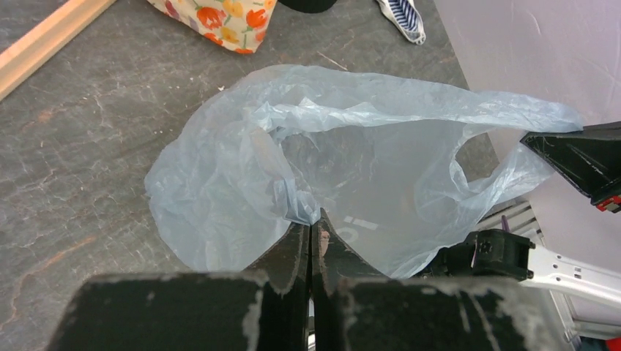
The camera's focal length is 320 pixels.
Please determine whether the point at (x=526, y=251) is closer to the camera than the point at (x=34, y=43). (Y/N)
N
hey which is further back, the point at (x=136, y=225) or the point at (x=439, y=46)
point at (x=439, y=46)
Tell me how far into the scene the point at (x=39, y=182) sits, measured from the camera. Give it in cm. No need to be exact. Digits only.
38
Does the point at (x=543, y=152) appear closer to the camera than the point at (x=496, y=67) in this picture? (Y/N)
Y
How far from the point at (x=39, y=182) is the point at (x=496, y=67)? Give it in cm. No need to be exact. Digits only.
89
